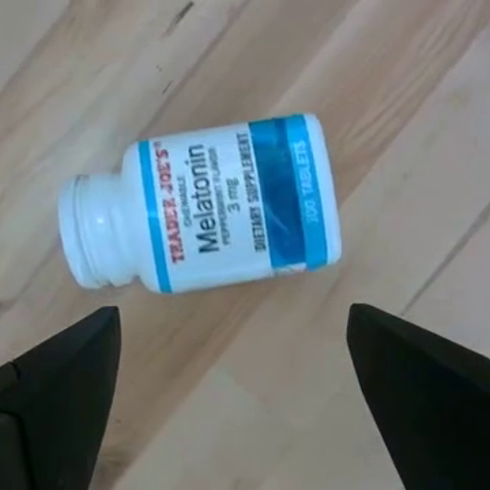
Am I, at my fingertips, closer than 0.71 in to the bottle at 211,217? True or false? false
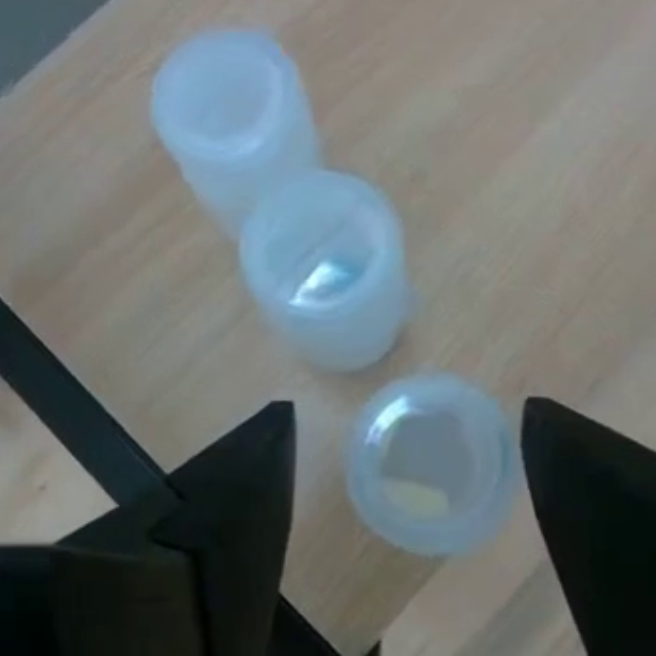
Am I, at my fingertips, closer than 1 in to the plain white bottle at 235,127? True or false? false
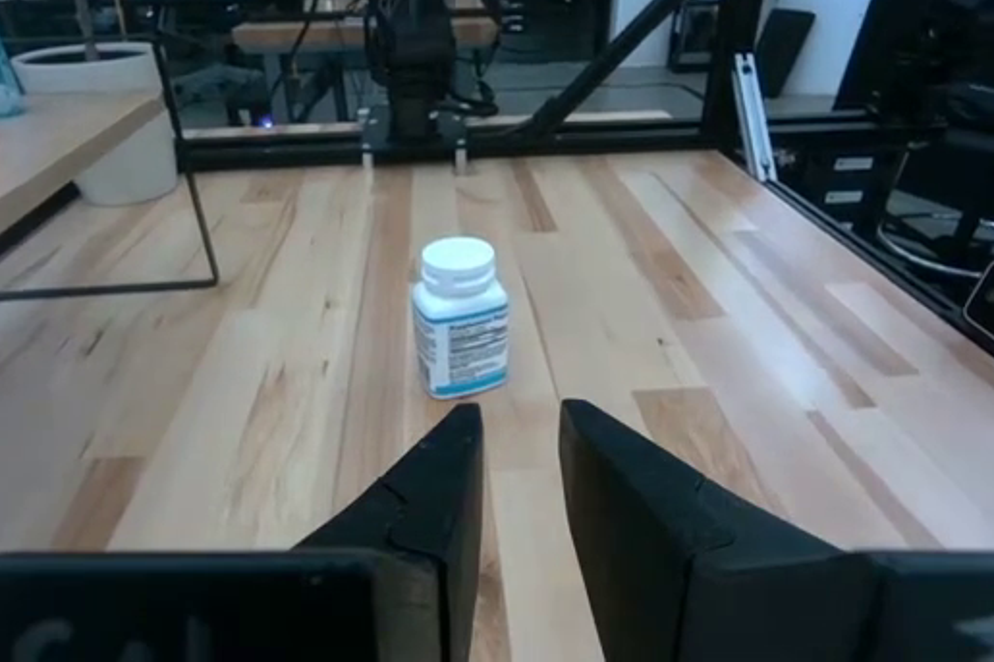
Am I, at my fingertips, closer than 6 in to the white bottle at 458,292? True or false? false
